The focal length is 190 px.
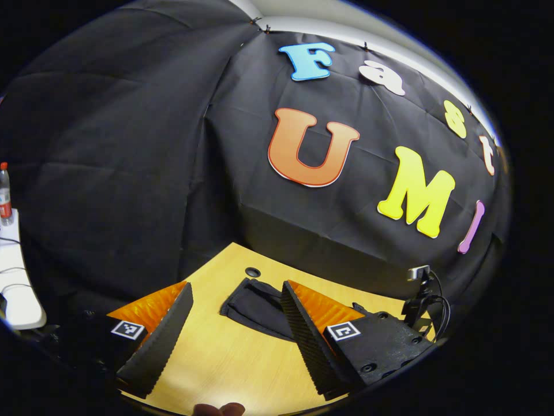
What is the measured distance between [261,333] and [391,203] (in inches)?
23.80

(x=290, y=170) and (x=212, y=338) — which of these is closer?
(x=212, y=338)

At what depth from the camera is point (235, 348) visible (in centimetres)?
24.6

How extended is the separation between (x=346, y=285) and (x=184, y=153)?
87.1 cm

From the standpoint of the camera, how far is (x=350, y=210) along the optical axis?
0.609 metres

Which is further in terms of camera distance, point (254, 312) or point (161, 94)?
point (161, 94)

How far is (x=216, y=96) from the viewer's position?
603 mm

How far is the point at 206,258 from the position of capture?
76.1cm

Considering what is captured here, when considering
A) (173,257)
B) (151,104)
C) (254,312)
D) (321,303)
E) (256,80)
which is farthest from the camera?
(173,257)

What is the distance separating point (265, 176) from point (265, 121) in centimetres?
24.9

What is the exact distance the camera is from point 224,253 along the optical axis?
604 millimetres

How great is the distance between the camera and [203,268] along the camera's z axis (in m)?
0.472

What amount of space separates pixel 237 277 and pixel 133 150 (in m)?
0.580

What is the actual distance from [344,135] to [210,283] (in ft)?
2.243

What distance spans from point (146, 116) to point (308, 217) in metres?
0.693

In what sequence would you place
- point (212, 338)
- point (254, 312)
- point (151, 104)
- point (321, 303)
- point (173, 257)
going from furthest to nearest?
point (173, 257)
point (151, 104)
point (254, 312)
point (212, 338)
point (321, 303)

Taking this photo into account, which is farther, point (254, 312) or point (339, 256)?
point (339, 256)

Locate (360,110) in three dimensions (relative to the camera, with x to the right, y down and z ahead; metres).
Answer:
(0.344, -0.418, 0.565)

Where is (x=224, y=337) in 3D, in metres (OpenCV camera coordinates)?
(-0.087, 0.286, 0.264)

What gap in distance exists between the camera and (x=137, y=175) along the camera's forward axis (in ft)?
1.611

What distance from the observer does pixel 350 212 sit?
2.000ft

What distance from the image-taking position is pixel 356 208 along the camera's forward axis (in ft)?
1.978

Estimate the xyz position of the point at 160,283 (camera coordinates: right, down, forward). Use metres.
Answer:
(-0.543, 0.417, 0.685)
